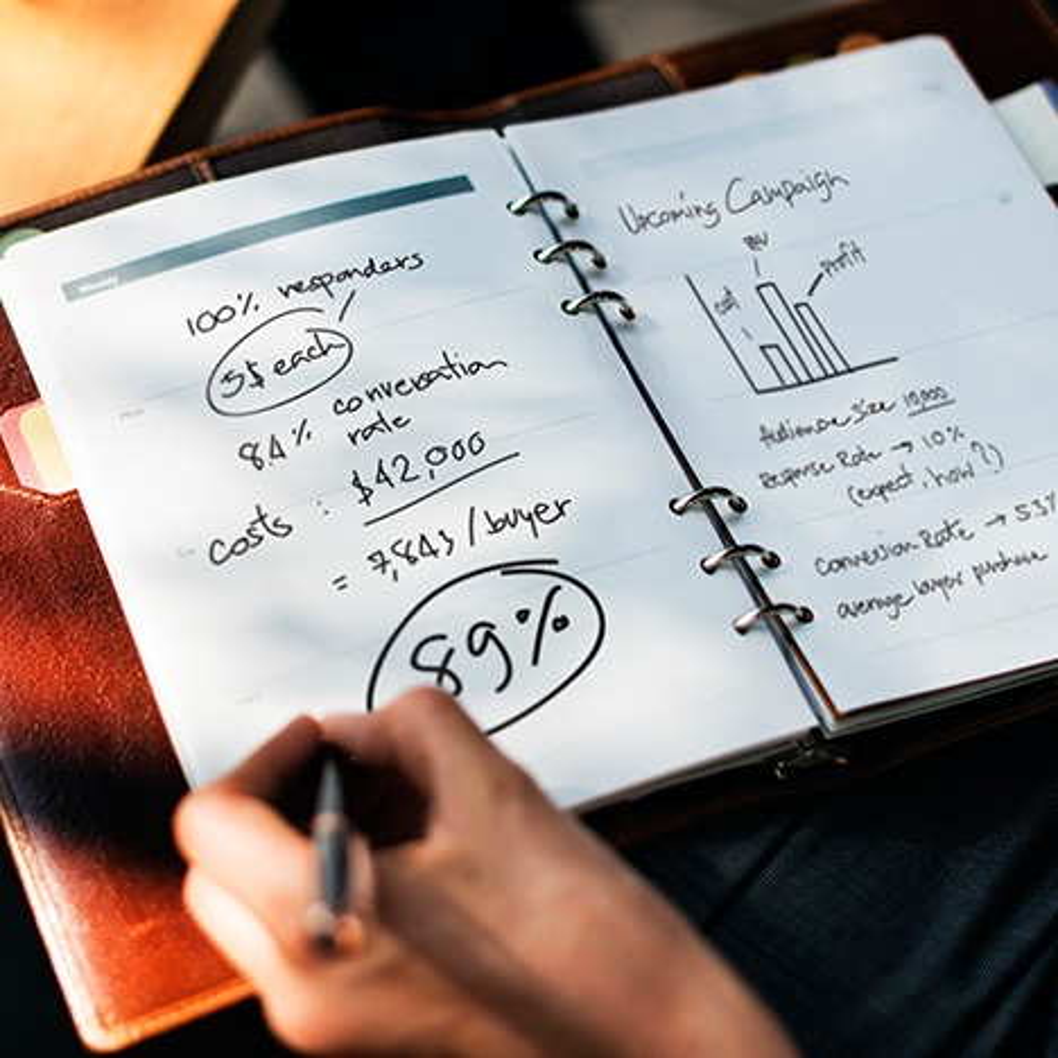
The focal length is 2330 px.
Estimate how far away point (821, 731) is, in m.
0.592
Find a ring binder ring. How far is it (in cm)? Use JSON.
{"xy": [740, 552], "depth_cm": 60.2}
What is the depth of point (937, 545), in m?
0.614
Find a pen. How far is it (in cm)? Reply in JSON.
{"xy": [328, 857], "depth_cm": 49.7}
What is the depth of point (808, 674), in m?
0.589
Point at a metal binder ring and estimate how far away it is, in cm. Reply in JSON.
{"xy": [767, 613], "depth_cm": 59.5}
